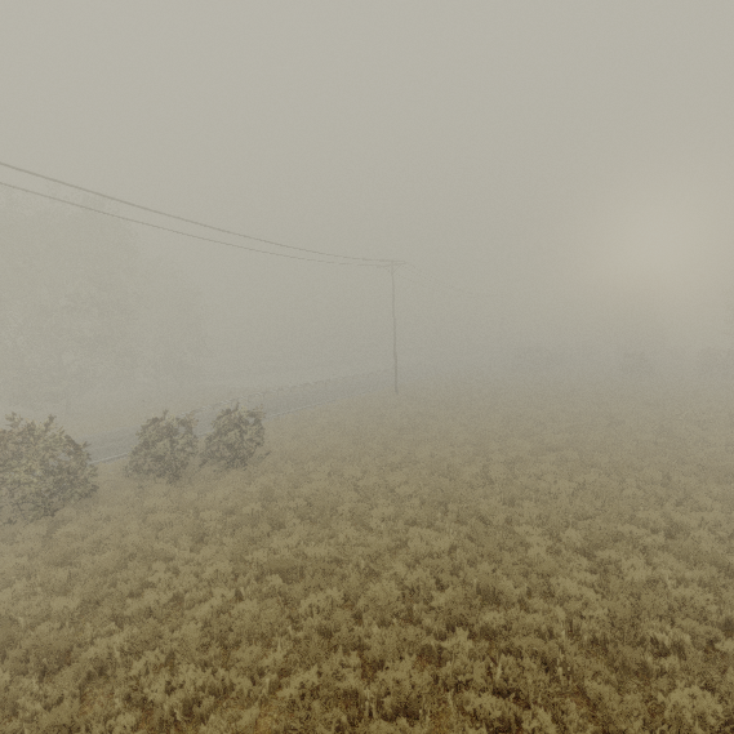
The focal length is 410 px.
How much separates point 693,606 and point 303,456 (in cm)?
1379

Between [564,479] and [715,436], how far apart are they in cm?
1035

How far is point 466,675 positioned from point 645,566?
16.5 ft

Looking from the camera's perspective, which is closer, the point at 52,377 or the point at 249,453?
the point at 249,453

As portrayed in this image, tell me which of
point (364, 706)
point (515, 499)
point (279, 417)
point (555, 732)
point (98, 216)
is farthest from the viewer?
point (98, 216)

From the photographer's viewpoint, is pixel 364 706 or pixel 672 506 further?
pixel 672 506

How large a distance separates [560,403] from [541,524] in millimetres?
19765

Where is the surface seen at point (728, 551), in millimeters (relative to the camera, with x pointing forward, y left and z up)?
(9337, -8441, -4341)

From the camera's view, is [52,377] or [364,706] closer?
[364,706]

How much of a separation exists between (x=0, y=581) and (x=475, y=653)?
35.4 ft

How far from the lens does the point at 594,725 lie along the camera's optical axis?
5.57 metres

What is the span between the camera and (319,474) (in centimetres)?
1577

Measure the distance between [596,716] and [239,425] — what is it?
15.3m

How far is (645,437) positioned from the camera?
18700 mm

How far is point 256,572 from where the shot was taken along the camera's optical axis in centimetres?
958

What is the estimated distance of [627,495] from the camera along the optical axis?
12.4m

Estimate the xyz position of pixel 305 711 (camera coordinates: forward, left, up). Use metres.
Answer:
(5.69, 0.88, -4.93)

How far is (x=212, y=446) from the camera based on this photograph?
18574 mm

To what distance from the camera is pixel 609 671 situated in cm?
645

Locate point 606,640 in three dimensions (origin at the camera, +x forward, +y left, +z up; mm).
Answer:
(6960, -4202, -4809)

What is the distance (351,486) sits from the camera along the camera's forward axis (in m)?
15.0

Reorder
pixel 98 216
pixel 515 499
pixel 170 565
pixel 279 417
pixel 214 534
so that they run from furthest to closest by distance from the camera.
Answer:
pixel 98 216, pixel 279 417, pixel 515 499, pixel 214 534, pixel 170 565
